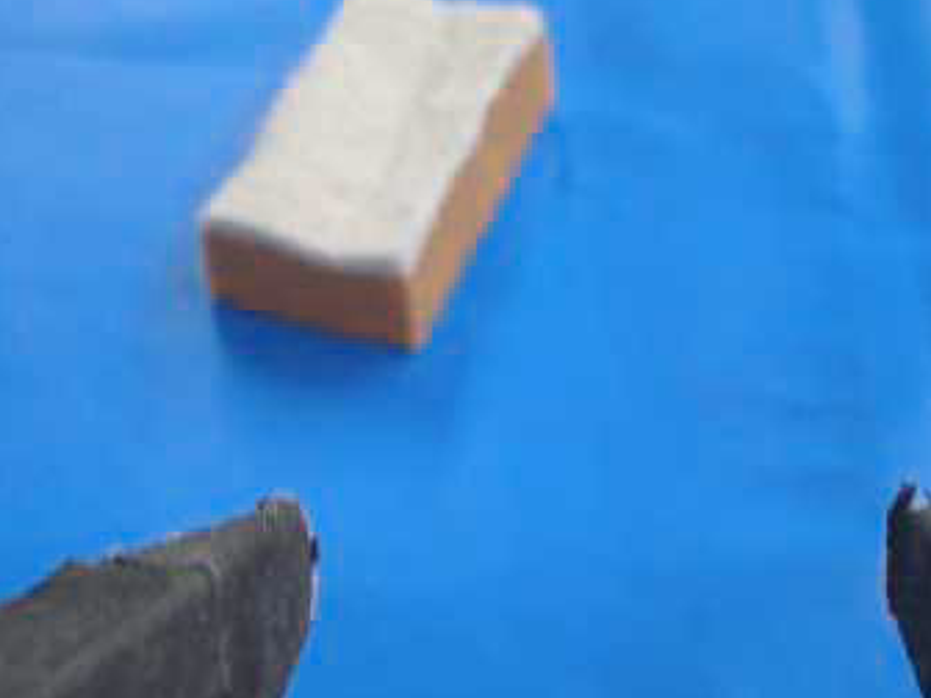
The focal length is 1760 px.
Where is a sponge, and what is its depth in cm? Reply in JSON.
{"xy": [383, 156], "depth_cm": 44.8}
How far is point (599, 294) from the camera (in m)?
0.456
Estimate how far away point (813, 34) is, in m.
0.534
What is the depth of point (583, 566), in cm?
39.7
